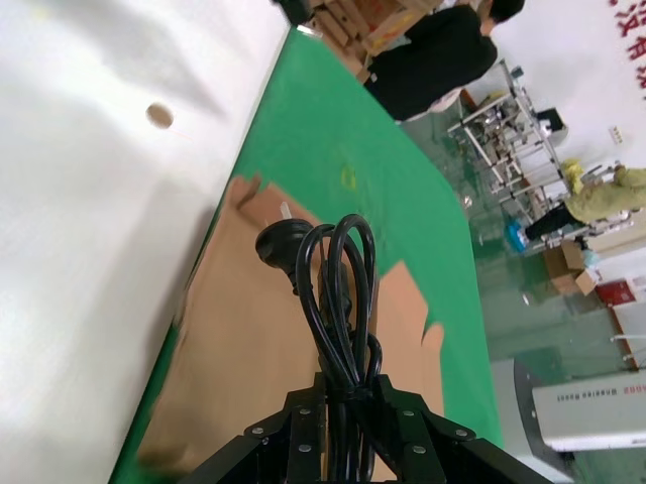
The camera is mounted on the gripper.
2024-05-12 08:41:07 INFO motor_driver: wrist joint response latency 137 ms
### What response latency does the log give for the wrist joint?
The log gives a wrist joint response latency of 137 ms.

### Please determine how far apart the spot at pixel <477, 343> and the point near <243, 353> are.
~52.1 centimetres.

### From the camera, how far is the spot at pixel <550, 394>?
~212.5 centimetres.

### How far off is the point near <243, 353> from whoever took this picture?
~35.2 centimetres.

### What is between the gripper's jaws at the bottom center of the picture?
It is a bundled black cable with a plug on its end.

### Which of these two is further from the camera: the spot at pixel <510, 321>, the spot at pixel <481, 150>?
The spot at pixel <481, 150>.

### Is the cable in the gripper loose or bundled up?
Bundled up

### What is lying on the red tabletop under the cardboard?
The tabletop is green, not red.

